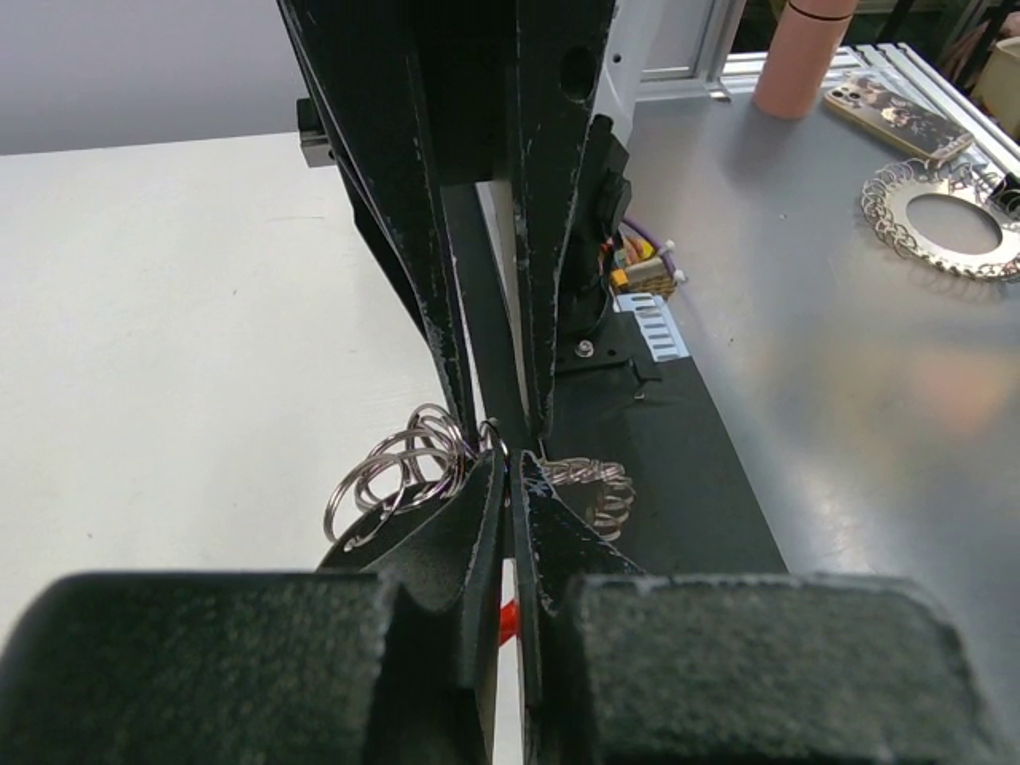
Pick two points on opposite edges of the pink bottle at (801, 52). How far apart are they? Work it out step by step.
True span: about 6.3 cm
Endpoints: (771, 40), (829, 64)
Span in the image = sqrt((829 - 771)^2 + (64 - 40)^2) = 63 px
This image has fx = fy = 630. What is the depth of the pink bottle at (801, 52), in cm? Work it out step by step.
Distance = focal length * true span / span in the image = 630 * 6.3 / 63 = 63.0 cm
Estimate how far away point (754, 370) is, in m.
0.478
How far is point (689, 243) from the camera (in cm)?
55.7
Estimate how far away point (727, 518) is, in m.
0.403
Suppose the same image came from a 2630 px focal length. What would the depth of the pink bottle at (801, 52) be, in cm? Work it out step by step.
Distance = focal length * true span / span in the image = 2630 * 6.3 / 63 = 263.0 cm
